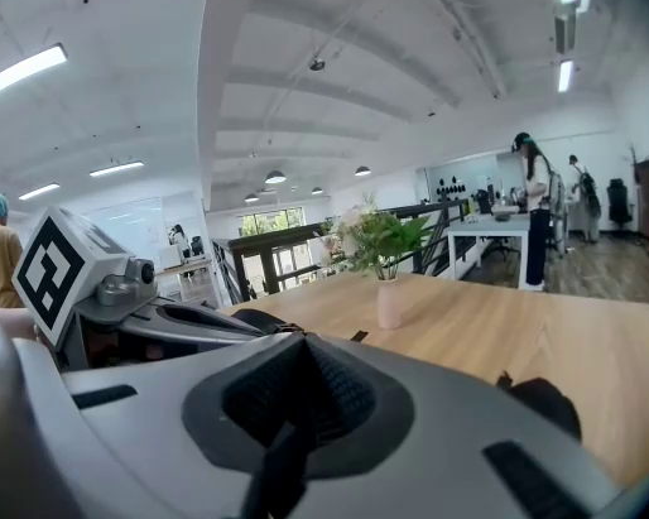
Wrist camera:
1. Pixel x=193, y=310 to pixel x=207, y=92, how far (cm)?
164.6
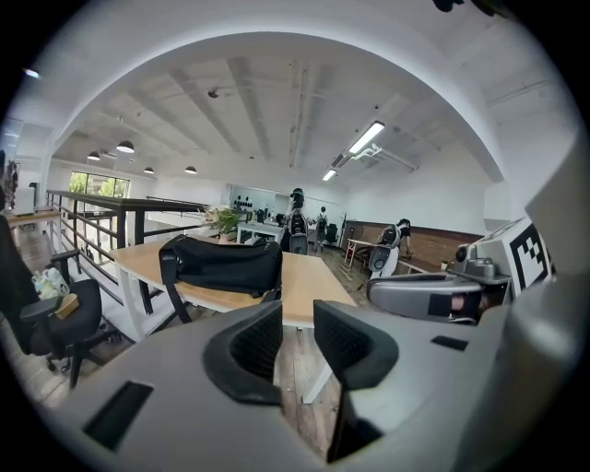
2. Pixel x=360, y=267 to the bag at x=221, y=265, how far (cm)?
405.5
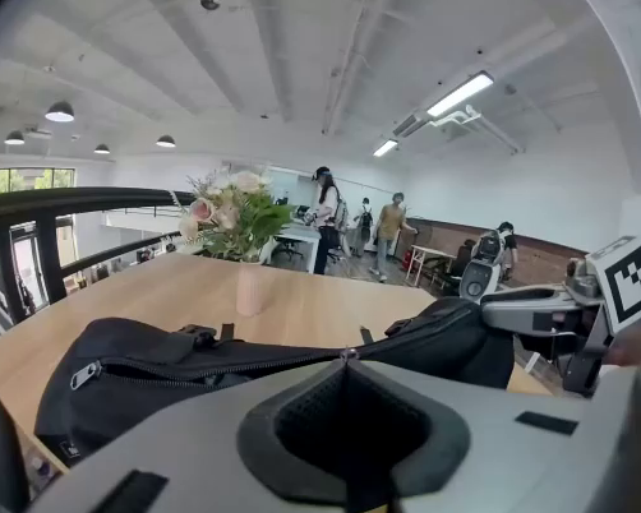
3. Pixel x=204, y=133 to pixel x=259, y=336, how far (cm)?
642.7
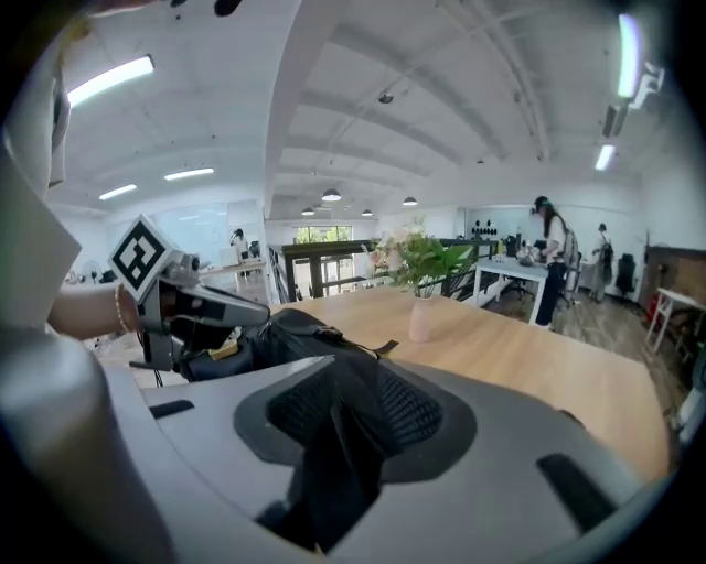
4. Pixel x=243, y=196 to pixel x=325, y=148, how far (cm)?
258.2
